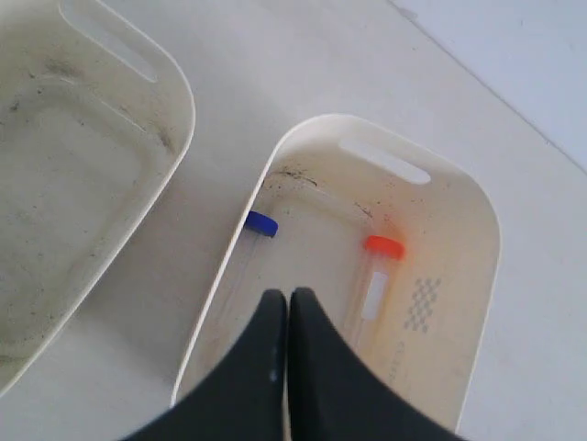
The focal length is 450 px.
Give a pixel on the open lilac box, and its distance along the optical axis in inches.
Not in the image.

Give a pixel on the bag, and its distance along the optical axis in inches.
Not in frame.

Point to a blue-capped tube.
(258, 241)

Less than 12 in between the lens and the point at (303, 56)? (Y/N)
N.

